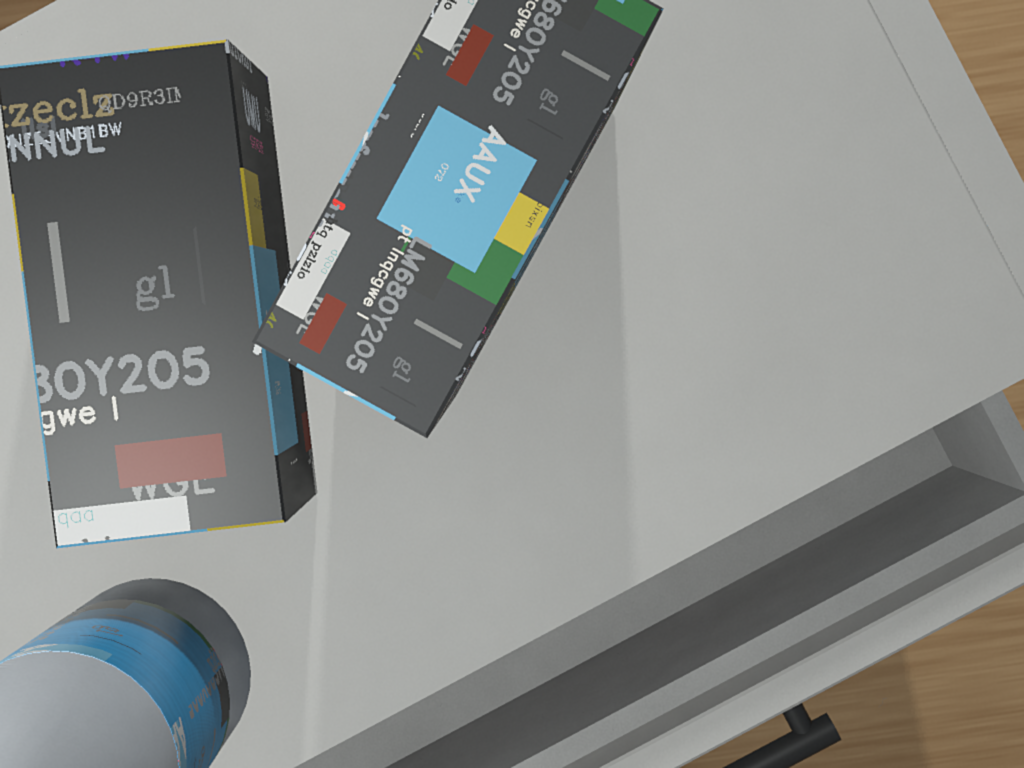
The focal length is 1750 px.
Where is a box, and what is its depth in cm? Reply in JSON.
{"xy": [155, 291], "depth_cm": 45.9}
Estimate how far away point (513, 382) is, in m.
0.54
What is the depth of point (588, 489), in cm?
53.6
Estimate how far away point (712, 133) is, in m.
0.53
